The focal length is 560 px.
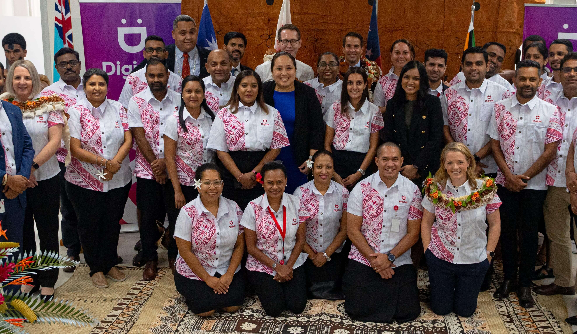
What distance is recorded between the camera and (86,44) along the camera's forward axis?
18.2ft

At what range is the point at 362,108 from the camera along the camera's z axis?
4395mm

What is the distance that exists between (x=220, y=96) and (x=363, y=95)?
1.18 meters

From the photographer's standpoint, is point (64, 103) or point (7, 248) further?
point (64, 103)

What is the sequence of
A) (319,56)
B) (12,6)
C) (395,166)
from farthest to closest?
(12,6) → (319,56) → (395,166)

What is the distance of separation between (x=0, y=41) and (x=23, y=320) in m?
8.03

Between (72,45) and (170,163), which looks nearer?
(170,163)

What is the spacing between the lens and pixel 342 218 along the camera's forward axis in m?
4.23

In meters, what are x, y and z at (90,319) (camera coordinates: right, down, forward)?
(-0.65, 0.50, 1.88)

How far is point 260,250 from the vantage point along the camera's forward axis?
13.5 feet

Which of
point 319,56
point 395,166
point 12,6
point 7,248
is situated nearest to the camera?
point 7,248

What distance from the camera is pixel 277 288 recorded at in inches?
158

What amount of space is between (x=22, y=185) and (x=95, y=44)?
2.18 meters

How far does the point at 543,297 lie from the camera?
4.23 meters

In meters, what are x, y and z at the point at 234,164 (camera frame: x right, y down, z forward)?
(-0.41, -0.02, 4.31)

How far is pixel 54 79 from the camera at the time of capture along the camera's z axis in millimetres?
6176

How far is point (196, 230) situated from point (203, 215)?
0.12m

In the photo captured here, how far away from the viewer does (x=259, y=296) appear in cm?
407

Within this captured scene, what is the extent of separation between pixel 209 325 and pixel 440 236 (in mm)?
1700

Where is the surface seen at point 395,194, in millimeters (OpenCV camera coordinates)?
(765, 197, 4027)

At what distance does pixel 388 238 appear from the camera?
405cm

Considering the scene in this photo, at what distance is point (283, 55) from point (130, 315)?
2.20 metres

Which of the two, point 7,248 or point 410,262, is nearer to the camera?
point 7,248
